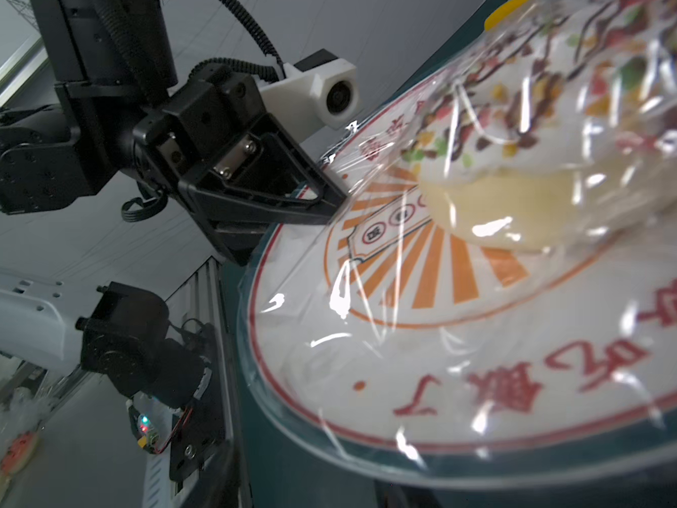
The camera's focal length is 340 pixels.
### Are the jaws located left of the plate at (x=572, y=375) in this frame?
yep

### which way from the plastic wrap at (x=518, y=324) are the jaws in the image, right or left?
left

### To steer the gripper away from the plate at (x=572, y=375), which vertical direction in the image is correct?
down

